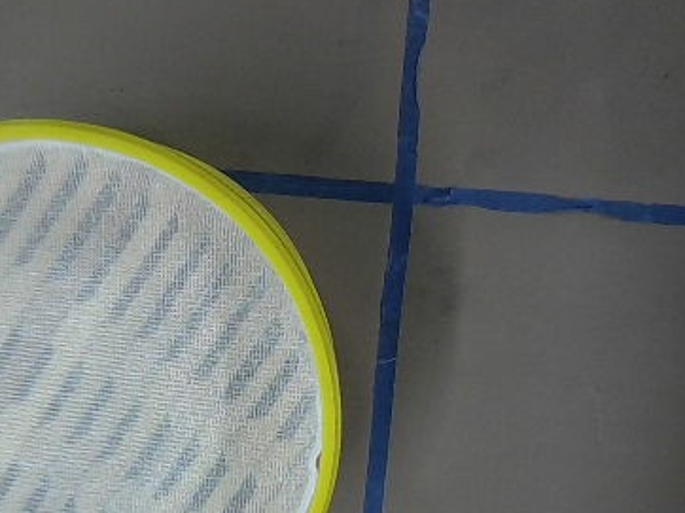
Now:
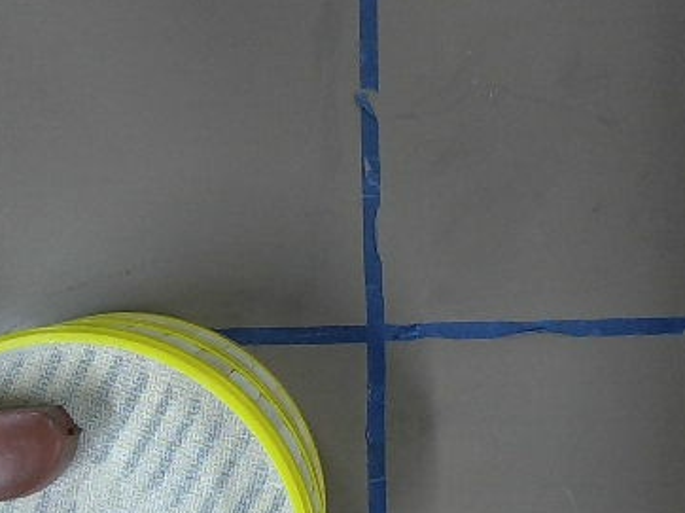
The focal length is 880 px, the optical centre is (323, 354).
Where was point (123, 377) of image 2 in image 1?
[120, 200]
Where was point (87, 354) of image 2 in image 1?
[79, 167]
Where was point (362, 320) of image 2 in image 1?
[390, 177]
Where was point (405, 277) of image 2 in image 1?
[445, 131]
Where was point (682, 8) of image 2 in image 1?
out of view
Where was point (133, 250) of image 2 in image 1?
[131, 65]
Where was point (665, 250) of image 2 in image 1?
out of view
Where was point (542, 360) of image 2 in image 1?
[585, 243]
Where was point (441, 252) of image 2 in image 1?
[489, 107]
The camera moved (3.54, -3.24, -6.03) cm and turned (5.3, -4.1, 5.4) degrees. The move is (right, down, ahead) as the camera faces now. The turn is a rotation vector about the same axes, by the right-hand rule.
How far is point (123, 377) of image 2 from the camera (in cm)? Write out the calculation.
In image 1: (120, 200)
Lens distortion: small
With the camera's turn undone = (120, 200) rotated by (-5.3, 4.1, -5.4) degrees = (178, 301)
Parallax in y = 301 − 377 = -76 px
Pixels from centre = 301 − 354 = -53 px
Depth = (focal length × move down − pixels from centre × move ahead) / parallax = (880 × (-3.24) − (-53) × (-6.03)) / (-76) = (-2851.2 − 319.59) / (-76) = -3170.79 / (-76) = 41.7 cm
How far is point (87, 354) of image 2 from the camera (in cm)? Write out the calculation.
In image 1: (79, 167)
Lens distortion: small
With the camera's turn undone = (79, 167) rotated by (-5.3, 4.1, -5.4) degrees = (136, 273)
Parallax in y = 273 − 354 = -81 px
Pixels from centre = 273 − 354 = -81 px
Depth = (focal length × move down − pixels from centre × move ahead) / parallax = (880 × (-3.24) − (-81) × (-6.03)) / (-81) = (-2851.2 − 488.43) / (-81) = -3339.63 / (-81) = 41.2 cm
